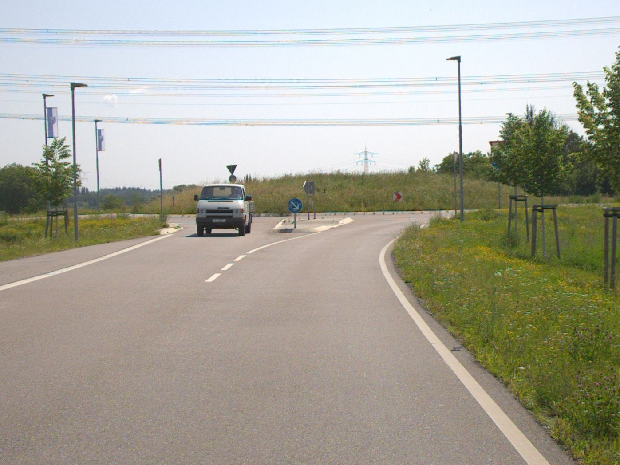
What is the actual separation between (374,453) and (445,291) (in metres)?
14.8

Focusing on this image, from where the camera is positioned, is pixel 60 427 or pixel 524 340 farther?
pixel 524 340

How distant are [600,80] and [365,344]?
41.6ft

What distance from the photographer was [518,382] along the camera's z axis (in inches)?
483

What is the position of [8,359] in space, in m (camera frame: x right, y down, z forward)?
(-2.75, 1.15, 13.89)

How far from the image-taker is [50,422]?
10.0 metres

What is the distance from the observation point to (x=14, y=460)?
8.60 meters

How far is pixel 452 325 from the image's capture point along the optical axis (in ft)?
58.4

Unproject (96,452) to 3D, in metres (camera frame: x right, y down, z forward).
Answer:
(-1.25, 1.27, 8.88)

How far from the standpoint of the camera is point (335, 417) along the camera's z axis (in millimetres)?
10228

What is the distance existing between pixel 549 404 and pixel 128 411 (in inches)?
119

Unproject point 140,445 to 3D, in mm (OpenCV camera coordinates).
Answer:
(-1014, 1268, 9124)

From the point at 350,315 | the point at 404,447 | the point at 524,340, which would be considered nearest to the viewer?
the point at 404,447

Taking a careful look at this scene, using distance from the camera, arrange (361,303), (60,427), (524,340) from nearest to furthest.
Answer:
(60,427) → (524,340) → (361,303)

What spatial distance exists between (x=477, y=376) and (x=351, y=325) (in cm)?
514

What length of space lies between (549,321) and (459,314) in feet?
8.90

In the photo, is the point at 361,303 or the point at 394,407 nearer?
the point at 394,407

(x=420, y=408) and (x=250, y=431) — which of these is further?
(x=420, y=408)

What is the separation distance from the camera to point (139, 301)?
828 inches

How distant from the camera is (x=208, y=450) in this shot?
29.2 feet

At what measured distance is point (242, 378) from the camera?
490 inches

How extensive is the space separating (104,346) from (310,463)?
661 cm

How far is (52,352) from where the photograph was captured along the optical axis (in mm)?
14367
